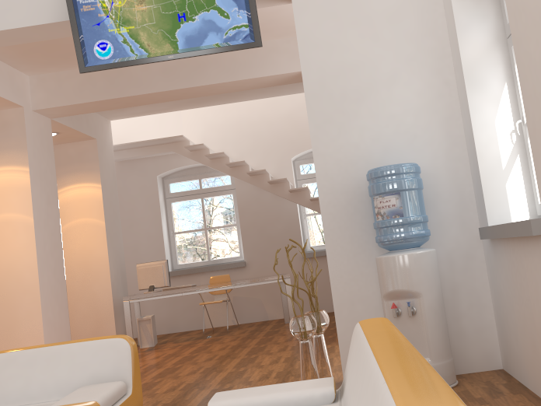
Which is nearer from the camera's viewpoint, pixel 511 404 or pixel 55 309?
pixel 511 404

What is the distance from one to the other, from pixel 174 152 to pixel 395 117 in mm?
6702

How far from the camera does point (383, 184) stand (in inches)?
180

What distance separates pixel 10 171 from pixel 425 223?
4.97 meters

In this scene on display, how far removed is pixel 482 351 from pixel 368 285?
0.91 m

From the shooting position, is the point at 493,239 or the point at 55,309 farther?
the point at 55,309

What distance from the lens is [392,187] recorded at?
14.9ft

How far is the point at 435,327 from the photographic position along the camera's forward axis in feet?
14.6

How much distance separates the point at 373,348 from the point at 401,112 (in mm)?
3130

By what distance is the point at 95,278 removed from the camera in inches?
385

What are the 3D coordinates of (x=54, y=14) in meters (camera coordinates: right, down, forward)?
(-1.66, -1.45, 5.35)

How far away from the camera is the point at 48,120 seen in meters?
8.34

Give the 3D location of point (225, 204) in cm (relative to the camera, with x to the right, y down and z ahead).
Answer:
(-89, 3, 1374)

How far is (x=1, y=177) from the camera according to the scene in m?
7.69

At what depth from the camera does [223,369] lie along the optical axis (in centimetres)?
674

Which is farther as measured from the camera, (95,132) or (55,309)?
(95,132)

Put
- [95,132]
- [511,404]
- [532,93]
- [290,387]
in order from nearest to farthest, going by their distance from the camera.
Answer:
[290,387]
[532,93]
[511,404]
[95,132]

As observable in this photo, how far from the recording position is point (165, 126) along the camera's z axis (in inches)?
465

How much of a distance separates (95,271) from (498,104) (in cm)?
672

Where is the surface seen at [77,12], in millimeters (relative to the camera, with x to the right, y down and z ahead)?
(-1433, -1413, 5152)

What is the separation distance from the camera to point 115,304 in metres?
9.82

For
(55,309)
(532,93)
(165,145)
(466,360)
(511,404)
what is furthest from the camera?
(165,145)

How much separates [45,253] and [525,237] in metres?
5.65
